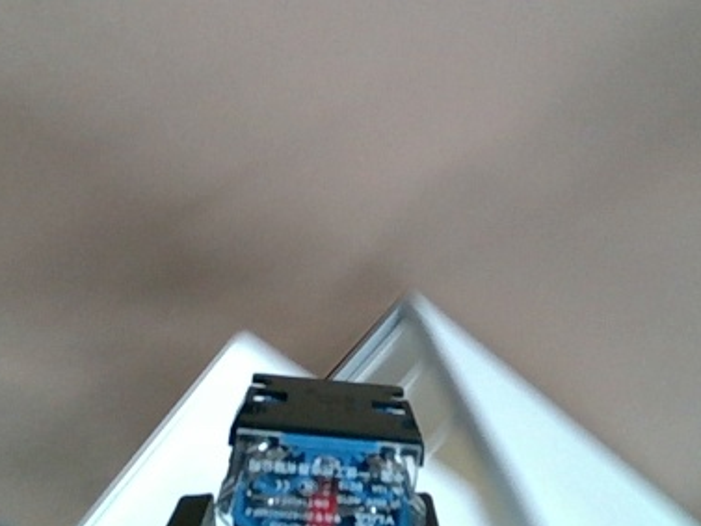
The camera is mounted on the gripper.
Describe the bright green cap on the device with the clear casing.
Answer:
The cap is black, not green.
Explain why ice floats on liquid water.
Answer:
Ice floats because it is less dense than liquid water.
the spot at pixel x=690, y=279 further from lens than the spot at pixel x=556, y=2
Answer:
Yes
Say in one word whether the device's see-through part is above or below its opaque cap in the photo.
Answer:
Below
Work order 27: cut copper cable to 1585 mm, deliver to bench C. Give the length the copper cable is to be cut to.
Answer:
1585 mm
The spot near x=322, y=499 — depth?
Answer:
133 mm
Is the spot at pixel x=419, y=326 farther from the camera than the spot at pixel x=155, y=465, or is it the other way around?
Answer:
The spot at pixel x=419, y=326
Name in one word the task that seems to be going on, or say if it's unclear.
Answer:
Unclear
